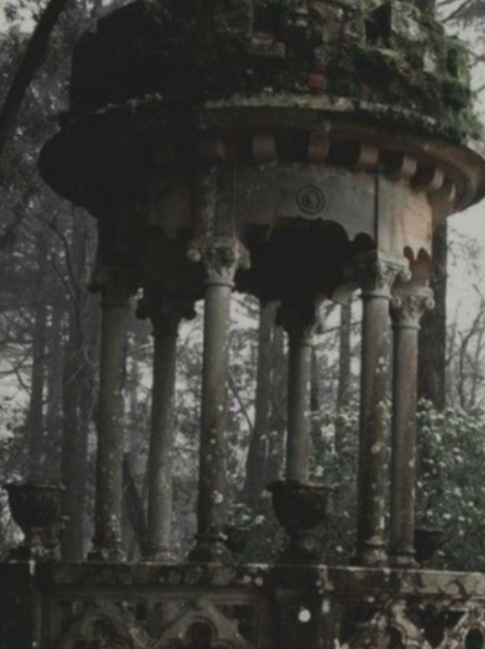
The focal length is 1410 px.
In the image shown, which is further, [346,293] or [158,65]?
[346,293]

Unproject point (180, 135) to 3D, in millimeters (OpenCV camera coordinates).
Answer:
(-394, -1210, 9031)

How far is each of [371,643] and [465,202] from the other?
4.03 meters

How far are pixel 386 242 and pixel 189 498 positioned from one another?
2391cm

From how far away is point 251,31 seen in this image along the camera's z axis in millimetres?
9043

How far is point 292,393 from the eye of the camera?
11265mm

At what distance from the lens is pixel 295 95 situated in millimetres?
8785

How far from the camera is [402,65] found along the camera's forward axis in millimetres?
9219

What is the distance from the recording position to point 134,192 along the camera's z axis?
9528 millimetres

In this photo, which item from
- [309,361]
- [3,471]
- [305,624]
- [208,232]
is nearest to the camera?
[305,624]

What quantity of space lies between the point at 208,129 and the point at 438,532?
3.67m

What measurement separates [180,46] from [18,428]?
23.0 metres

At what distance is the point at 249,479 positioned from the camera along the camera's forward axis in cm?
2428

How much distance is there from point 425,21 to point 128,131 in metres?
2.19

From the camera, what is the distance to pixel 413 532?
1013cm

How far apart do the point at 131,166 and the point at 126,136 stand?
286 mm

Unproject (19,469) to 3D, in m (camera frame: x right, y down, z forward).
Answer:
(-4.43, 2.88, 28.07)

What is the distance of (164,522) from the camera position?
35.8 ft

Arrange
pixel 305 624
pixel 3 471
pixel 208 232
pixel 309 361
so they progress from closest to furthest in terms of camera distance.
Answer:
pixel 305 624 → pixel 208 232 → pixel 309 361 → pixel 3 471

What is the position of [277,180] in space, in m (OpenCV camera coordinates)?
(0.23, -0.93, 9.11)

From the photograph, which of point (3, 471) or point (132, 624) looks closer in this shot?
point (132, 624)

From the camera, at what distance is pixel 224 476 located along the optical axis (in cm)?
904
